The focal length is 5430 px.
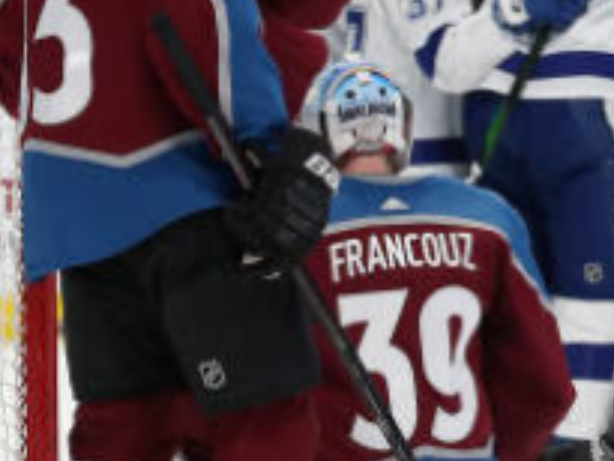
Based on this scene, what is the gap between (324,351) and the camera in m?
7.47

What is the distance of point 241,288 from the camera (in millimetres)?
5955

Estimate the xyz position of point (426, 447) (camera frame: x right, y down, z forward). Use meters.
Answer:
(0.16, 0.30, 7.42)

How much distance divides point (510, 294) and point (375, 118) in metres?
0.41

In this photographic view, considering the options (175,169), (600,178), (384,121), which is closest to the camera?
(175,169)

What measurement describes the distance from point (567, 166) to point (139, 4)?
176 inches

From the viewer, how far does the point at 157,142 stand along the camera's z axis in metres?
6.02

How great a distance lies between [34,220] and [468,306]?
1.51 metres

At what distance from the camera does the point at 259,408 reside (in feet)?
19.8

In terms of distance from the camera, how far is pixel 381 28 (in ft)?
37.1

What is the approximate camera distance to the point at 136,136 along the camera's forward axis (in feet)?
19.7

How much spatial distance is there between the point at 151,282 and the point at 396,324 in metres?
1.51

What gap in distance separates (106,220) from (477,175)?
488cm

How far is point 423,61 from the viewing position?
10.9 meters

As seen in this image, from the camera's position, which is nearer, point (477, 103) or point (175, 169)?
point (175, 169)

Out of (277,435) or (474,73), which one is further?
(474,73)

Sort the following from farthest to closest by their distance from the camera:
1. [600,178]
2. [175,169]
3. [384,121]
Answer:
[600,178] > [384,121] > [175,169]

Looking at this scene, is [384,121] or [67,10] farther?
[384,121]

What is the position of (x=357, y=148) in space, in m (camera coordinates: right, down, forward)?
(0.07, -0.11, 7.42)

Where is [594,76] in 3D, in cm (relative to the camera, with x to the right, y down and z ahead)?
(56, -30, 1049)

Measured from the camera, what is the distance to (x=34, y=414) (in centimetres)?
696

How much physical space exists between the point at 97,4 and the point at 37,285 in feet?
2.88

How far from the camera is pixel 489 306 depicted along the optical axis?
24.9 ft
